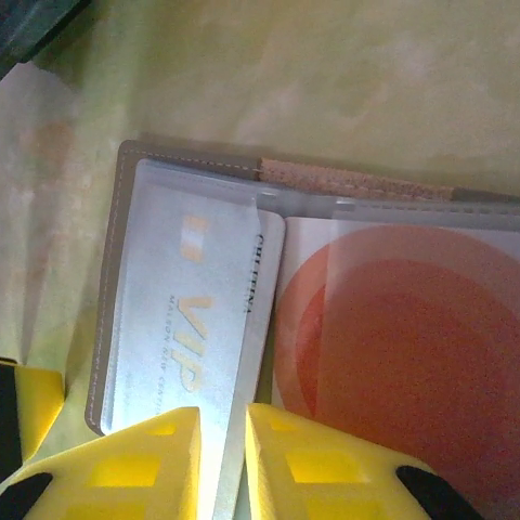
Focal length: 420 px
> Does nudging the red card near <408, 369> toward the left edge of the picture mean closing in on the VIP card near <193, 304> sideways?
Yes
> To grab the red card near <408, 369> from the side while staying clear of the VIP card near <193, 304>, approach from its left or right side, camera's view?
Right
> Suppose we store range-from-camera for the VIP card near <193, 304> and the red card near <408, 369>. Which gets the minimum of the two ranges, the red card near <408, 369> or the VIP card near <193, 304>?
The red card
